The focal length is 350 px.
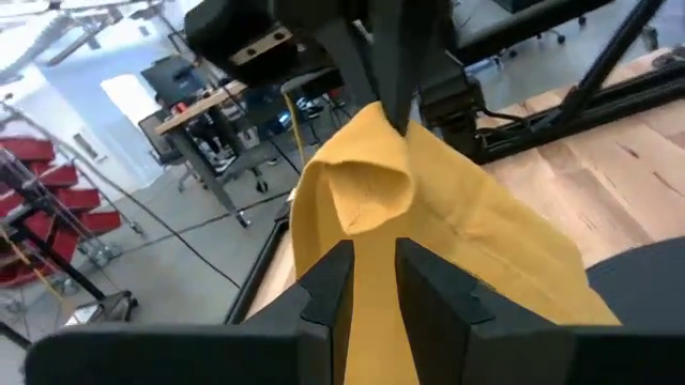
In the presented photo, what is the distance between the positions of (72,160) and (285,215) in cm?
429.8

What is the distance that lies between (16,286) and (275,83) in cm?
491.2

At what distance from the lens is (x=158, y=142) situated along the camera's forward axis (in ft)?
10.959

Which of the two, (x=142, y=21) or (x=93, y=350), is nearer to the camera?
(x=93, y=350)

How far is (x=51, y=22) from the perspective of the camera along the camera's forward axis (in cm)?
376.1

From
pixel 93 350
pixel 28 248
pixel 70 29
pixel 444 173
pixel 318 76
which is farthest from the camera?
pixel 70 29

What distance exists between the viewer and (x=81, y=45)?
12.929 ft

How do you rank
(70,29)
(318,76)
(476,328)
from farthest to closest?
(70,29) → (318,76) → (476,328)

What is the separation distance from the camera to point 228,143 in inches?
136.06

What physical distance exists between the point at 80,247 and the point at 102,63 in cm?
216.0

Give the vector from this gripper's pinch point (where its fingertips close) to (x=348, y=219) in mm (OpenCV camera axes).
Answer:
(-9, -11, 11)

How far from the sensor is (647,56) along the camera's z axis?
0.593 metres

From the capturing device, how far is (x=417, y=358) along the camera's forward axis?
84 mm

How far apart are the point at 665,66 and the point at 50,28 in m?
5.210

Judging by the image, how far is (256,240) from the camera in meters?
2.676

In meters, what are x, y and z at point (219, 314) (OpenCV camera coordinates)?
(-0.748, 0.711, 2.059)

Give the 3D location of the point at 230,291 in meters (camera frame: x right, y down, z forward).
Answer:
(-0.736, 0.615, 2.220)

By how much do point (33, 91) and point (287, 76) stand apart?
5.078m

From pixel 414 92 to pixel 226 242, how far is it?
9.676 ft

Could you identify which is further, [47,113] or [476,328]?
[47,113]

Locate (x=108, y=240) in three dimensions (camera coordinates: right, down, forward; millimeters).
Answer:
(-2953, 553, 4286)

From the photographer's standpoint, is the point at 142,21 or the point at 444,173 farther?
the point at 142,21

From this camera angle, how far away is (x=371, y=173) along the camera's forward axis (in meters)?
0.123

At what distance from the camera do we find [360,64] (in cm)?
15.0

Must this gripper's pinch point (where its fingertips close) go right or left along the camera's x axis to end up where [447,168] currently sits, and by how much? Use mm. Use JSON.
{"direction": "right", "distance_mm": 33}

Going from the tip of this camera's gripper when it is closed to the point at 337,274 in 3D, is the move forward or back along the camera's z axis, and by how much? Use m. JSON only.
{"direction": "back", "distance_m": 0.032}

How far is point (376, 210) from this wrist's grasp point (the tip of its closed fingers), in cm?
1.6
